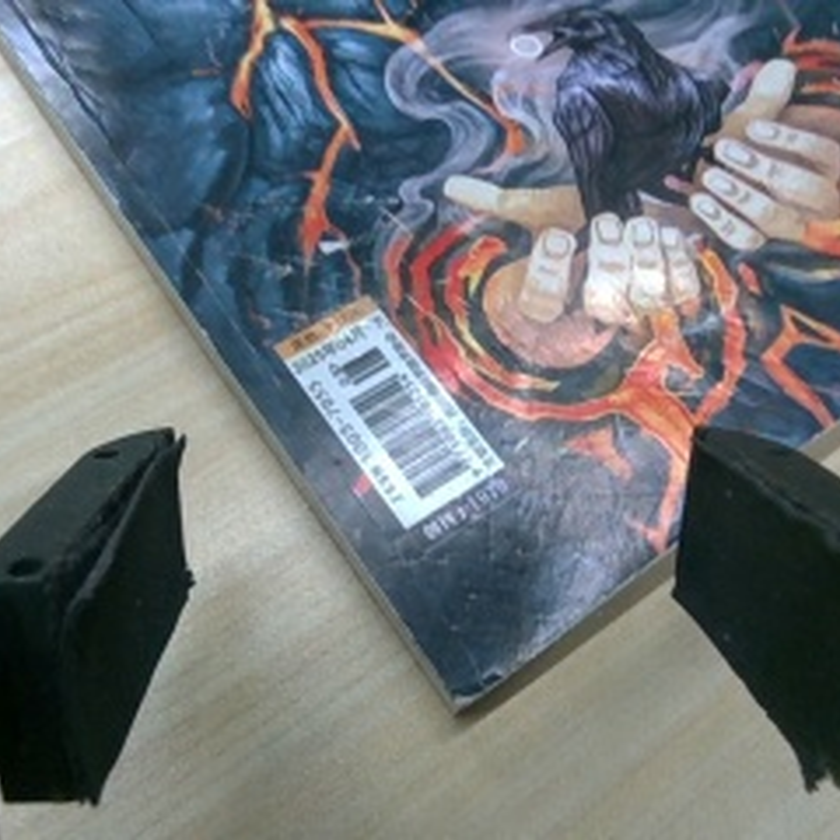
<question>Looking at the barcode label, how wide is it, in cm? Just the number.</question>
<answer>2.0</answer>
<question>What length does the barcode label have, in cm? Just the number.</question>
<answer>4.2</answer>
